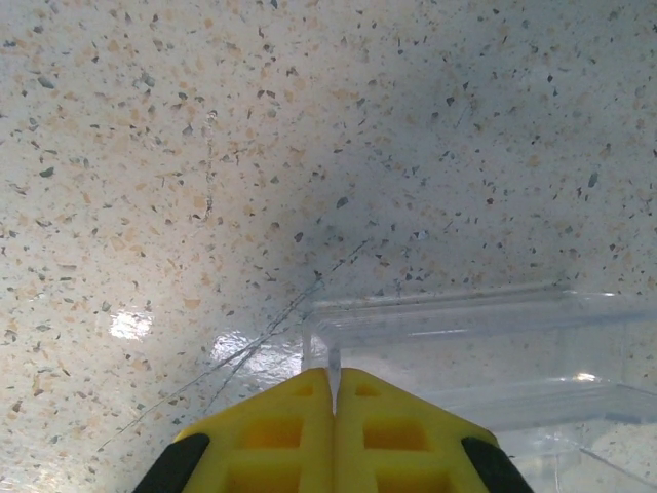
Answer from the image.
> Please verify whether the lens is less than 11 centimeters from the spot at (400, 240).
no
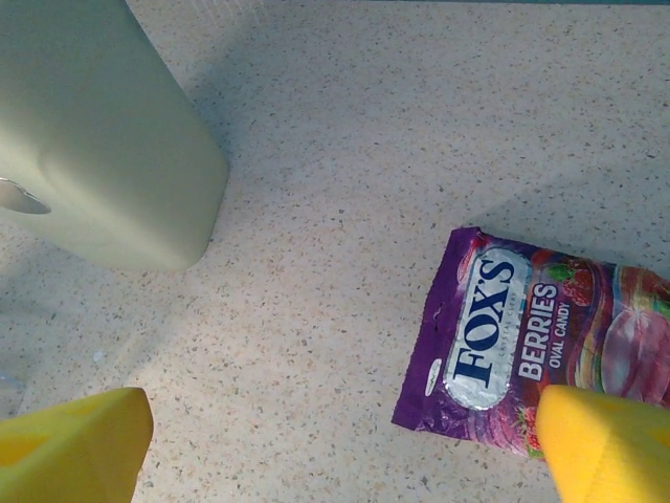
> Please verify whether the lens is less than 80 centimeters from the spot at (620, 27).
yes
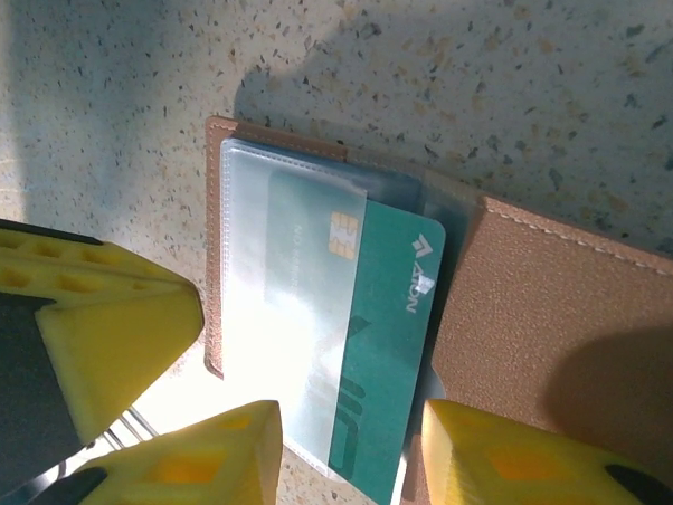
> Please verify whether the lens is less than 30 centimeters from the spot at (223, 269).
yes
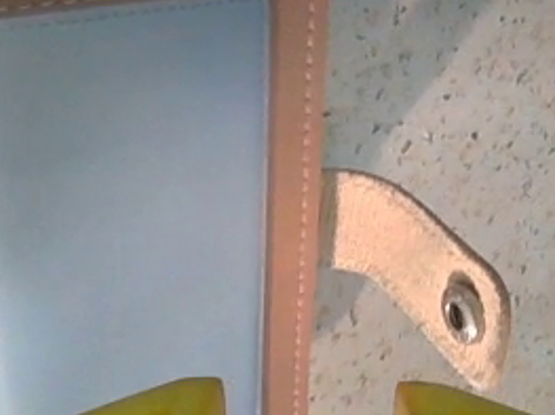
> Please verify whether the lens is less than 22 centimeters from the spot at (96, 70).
yes
